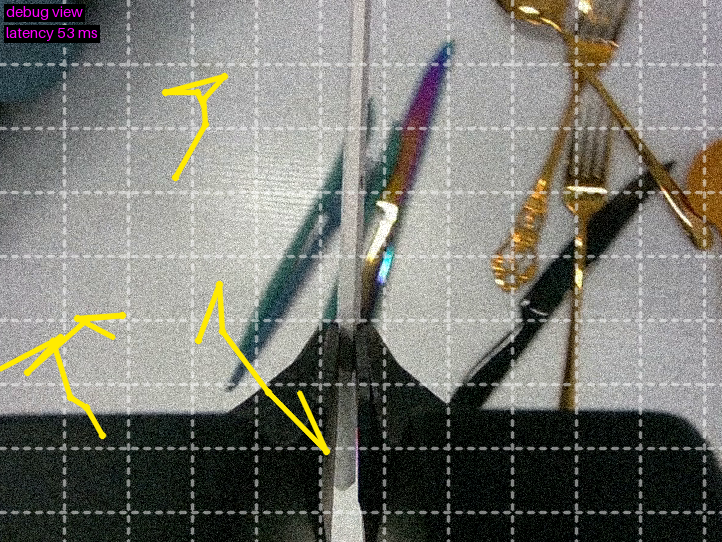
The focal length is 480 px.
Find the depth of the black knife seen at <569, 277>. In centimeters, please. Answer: Approximately 27.5 centimetres.
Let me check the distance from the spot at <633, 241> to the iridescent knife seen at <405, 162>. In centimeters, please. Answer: Approximately 13.9 centimetres.
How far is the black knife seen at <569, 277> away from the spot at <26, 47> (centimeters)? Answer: Approximately 38.7 centimetres.
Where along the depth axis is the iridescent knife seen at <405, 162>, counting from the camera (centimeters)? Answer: Approximately 30.3 centimetres.
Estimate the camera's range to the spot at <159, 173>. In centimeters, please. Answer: Approximately 34.2 centimetres.
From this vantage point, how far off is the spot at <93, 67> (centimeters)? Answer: Approximately 36.5 centimetres.
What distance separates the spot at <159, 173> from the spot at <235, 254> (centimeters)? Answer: Approximately 8.8 centimetres.
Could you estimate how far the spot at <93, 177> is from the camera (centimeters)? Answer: Approximately 35.4 centimetres.
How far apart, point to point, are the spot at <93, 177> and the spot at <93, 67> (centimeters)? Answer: Approximately 9.0 centimetres.
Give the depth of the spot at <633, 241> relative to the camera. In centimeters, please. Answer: Approximately 27.1 centimetres.
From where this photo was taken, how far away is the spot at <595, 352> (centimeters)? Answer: Approximately 26.9 centimetres.
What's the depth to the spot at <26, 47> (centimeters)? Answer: Approximately 31.8 centimetres.
